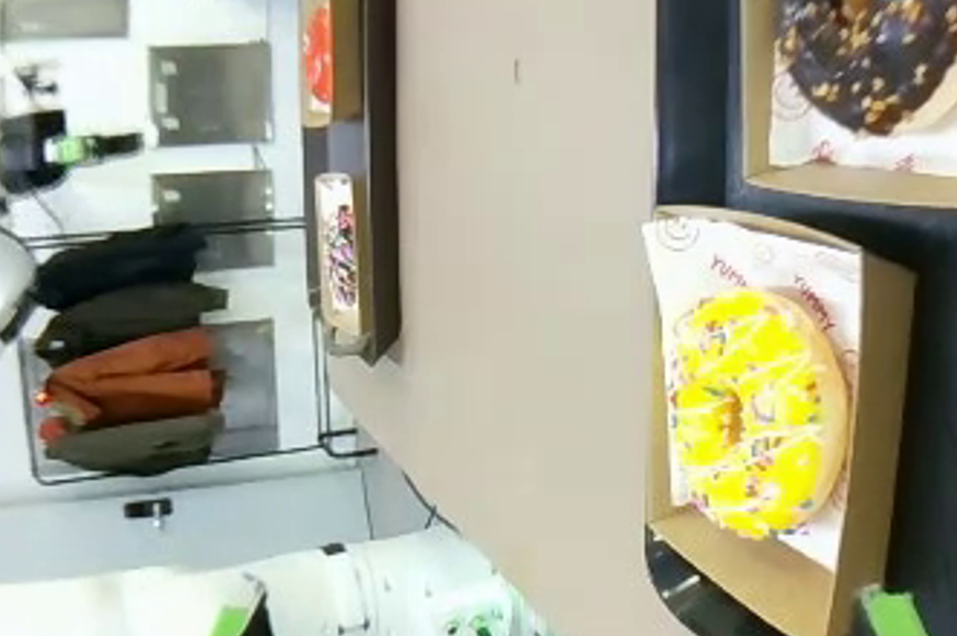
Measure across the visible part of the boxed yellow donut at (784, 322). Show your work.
Real size: about 14.8 cm
Edge pixels: (751, 609), (780, 222)
Apparent size = sqrt((780 - 751)^2 + (609 - 222)^2) = 388 px
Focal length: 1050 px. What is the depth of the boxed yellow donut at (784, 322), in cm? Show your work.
Depth = focal length * real size / apparent size = 1050 * 14.8 / 388 = 40.1 cm
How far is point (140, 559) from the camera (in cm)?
418.2
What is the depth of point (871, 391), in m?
0.336
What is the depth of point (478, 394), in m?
0.752
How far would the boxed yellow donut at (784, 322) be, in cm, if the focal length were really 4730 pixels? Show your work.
Depth = focal length * real size / apparent size = 4730 * 14.8 / 388 = 180.4 cm
